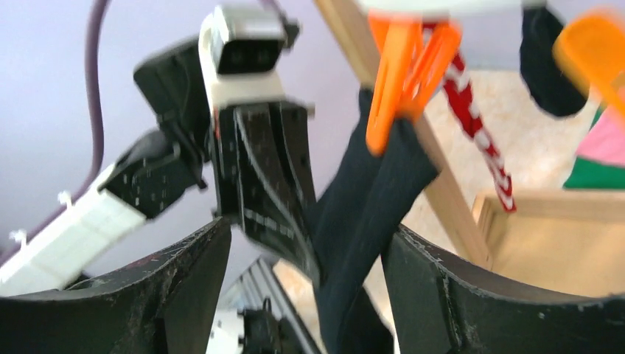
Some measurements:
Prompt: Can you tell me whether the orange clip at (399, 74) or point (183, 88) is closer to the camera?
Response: I'd say the orange clip at (399, 74).

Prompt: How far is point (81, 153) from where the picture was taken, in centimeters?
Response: Roughly 58.2 centimeters from the viewpoint.

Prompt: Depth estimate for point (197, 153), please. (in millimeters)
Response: Looks like 297 millimeters.

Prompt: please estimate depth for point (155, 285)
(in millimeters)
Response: Looks like 77 millimeters.

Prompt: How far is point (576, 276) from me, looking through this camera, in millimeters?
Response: 398 millimeters, roughly.

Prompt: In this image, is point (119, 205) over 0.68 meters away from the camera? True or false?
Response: false

